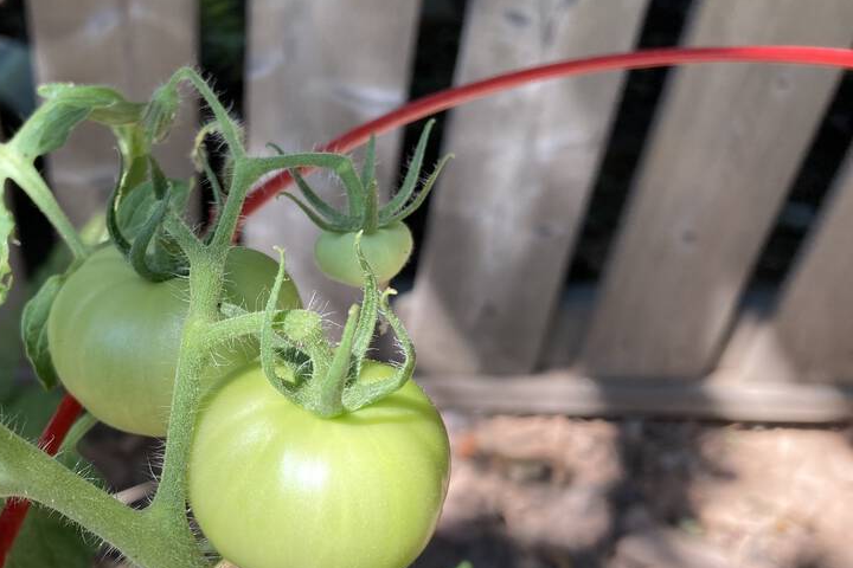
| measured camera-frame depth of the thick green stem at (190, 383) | 0.27 m. |
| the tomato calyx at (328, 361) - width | 0.03 m. |
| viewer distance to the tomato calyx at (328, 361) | 0.26 m. |
